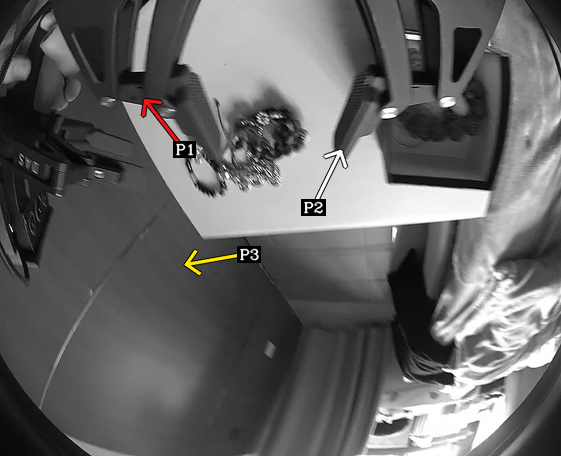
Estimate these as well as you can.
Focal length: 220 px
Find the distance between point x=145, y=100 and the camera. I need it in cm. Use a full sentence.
The z-distance from the camera to point x=145, y=100 is 6 cm.
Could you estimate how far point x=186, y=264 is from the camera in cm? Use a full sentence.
From where the picture was taken, point x=186, y=264 is about 71 cm away.
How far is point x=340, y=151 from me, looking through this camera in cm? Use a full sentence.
Along the camera's viewing axis, point x=340, y=151 is 10 cm out.
